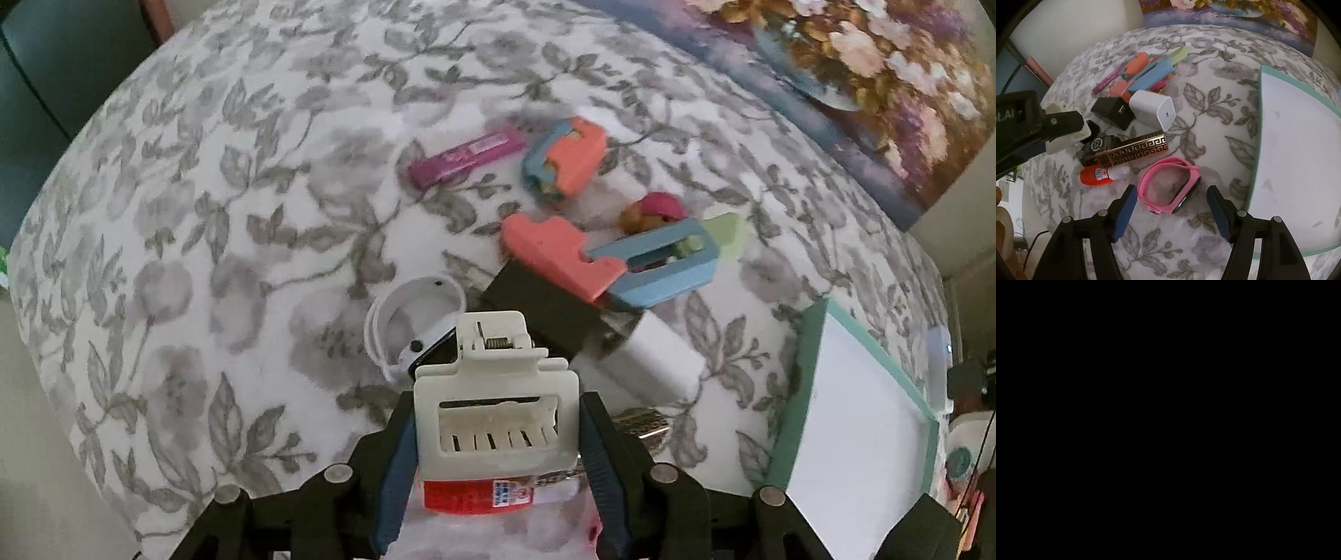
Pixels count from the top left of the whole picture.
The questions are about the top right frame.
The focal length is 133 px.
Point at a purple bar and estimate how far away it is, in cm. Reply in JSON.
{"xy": [1106, 83], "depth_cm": 22.3}
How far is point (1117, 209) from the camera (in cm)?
8.0
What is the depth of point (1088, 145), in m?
0.148
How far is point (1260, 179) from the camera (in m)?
0.114
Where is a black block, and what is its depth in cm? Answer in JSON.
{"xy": [1112, 112], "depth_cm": 14.2}
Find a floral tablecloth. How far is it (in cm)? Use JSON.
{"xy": [1211, 103], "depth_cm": 15.7}
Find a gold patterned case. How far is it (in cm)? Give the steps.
Position in the image: (1134, 151)
Edges: (1127, 140), (1134, 160)
Size in the image = sqrt((1134 - 1127)^2 + (160 - 140)^2) = 21 px
True size: about 2.3 cm
Distance from the camera = focal length * true size / size in the image = 133 * 2.3 / 21 = 14.6 cm
